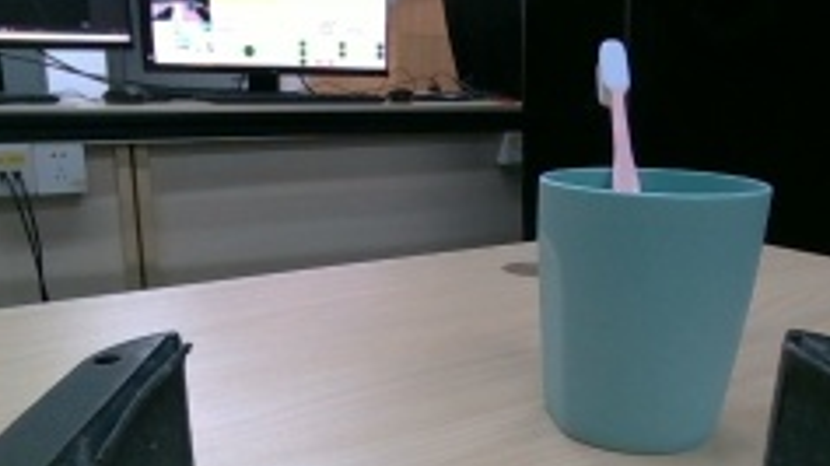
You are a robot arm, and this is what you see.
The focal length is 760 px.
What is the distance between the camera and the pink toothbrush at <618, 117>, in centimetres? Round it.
~34cm.

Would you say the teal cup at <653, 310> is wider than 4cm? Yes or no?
Yes.

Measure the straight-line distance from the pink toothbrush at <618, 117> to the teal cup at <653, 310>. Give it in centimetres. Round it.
~12cm.

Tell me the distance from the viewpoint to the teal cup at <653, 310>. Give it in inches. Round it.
~11in.

